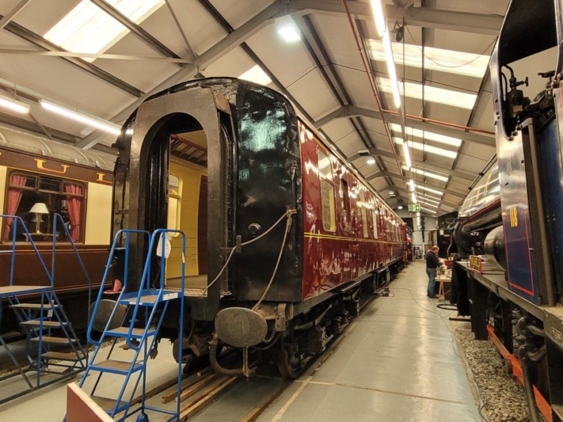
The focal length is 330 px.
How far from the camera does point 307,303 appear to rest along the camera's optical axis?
11.7 feet

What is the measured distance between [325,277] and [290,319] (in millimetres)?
903

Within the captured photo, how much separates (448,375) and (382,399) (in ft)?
4.05

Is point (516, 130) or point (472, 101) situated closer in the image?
point (516, 130)

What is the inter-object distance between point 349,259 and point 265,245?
2292mm

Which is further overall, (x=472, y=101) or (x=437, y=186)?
(x=437, y=186)

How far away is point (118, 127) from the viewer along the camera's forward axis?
838 centimetres

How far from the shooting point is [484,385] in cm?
390

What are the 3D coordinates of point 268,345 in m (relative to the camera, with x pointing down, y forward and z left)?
(1.46, 3.58, 0.14)

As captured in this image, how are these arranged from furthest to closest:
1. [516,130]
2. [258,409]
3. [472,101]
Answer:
[472,101] → [258,409] → [516,130]

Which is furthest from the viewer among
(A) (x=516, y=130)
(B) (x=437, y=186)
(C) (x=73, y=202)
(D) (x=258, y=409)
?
(B) (x=437, y=186)

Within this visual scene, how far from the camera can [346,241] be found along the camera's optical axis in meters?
5.09

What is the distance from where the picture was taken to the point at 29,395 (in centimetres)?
384

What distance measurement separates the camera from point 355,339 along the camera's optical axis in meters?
5.91

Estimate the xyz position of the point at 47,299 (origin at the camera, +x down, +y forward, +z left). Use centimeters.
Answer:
(142, 530, 376)

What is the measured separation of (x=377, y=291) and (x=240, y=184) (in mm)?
7772

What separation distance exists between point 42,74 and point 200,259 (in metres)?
6.16

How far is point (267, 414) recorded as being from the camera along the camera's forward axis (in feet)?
10.7

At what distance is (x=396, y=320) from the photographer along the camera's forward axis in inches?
292

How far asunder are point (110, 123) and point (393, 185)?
83.9 feet

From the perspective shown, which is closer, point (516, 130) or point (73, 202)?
point (516, 130)

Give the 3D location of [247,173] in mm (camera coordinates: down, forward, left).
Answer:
(-408, 3619, 377)

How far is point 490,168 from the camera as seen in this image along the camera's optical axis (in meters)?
6.08
